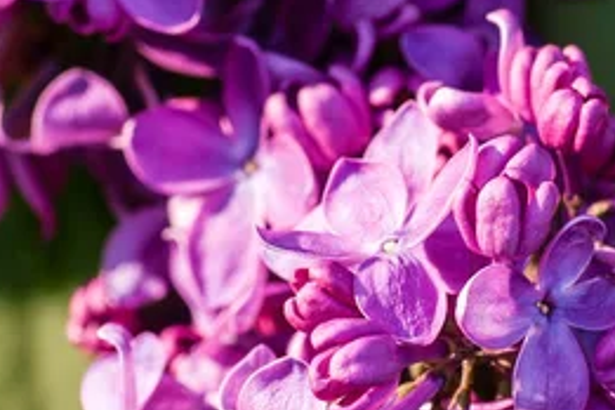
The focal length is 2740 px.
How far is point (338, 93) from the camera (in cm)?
21.1
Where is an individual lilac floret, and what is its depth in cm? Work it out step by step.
Position in the image: (222, 189)
Edge pixels: (229, 335), (234, 41)
Size in the image = √((234 − 229)² + (335 − 41)²) = 294 px
True size ≈ 2.4 cm
Depth = focal length × true size / size in the image = 2740 × 2.4 / 294 = 22.4 cm
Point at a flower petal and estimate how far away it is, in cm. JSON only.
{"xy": [550, 380], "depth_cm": 19.0}
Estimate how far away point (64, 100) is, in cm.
22.9
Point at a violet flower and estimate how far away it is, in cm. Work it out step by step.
Position in the image: (385, 227)
Edge pixels: (371, 319), (408, 104)
Size in the image = √((408 − 371)² + (319 − 104)²) = 218 px
True size ≈ 1.6 cm
Depth = focal length × true size / size in the image = 2740 × 1.6 / 218 = 20.1 cm
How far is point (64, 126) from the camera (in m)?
0.23
